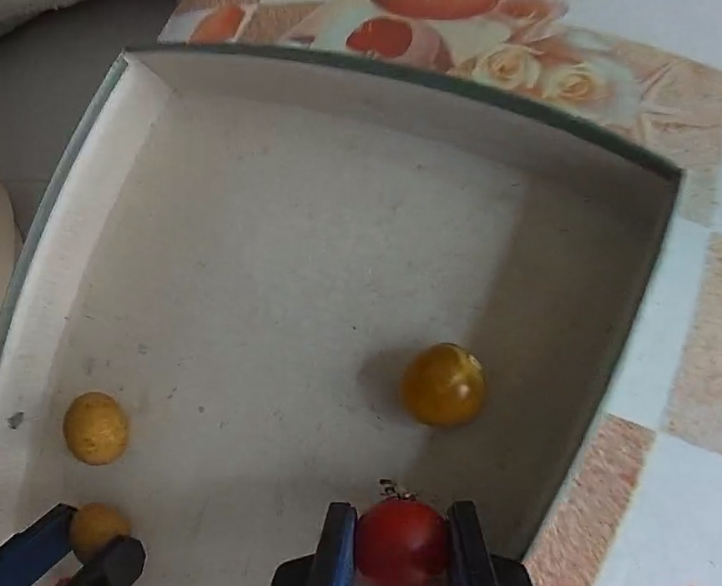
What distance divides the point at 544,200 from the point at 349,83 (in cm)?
6.9

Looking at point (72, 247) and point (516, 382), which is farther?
point (72, 247)

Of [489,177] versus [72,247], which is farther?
[72,247]

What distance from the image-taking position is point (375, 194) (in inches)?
6.44

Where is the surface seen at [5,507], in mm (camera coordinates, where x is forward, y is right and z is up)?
(194, -179, -94)

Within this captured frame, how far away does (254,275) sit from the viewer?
172mm

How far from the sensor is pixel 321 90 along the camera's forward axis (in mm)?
165

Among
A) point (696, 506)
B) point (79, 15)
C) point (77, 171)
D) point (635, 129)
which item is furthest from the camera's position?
point (79, 15)

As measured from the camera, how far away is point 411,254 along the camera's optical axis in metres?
0.155

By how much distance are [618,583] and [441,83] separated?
14.8 cm

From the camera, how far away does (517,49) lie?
16.1 cm

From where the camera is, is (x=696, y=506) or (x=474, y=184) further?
(x=474, y=184)

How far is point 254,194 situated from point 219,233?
0.019 m

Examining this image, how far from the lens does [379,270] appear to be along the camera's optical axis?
0.515ft

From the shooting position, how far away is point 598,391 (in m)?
0.103

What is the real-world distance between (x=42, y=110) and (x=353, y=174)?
60.16 inches

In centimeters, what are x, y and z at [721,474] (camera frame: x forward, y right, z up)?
(11.1, 10.1, -4.6)

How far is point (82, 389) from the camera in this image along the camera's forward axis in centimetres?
19.2

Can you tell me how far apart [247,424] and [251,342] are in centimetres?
2.7

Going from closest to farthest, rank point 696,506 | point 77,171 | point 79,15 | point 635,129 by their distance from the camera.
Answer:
point 696,506 < point 635,129 < point 77,171 < point 79,15

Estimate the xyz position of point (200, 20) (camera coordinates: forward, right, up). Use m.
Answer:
(0.225, -0.081, 0.140)

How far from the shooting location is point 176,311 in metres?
0.181

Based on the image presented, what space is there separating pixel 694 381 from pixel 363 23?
173 mm
